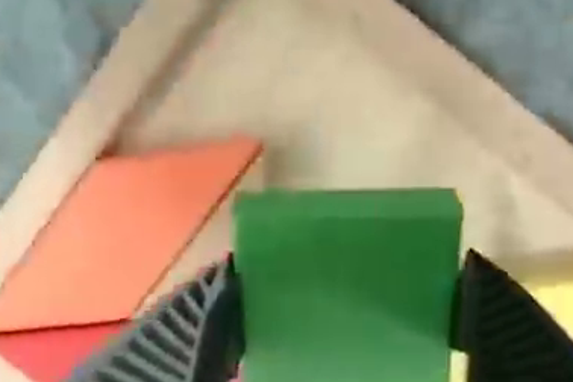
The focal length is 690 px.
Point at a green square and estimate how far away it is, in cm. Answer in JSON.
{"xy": [346, 272], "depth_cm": 11.2}
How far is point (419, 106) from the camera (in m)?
0.124
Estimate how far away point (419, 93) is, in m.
0.123
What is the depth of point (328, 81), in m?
0.126
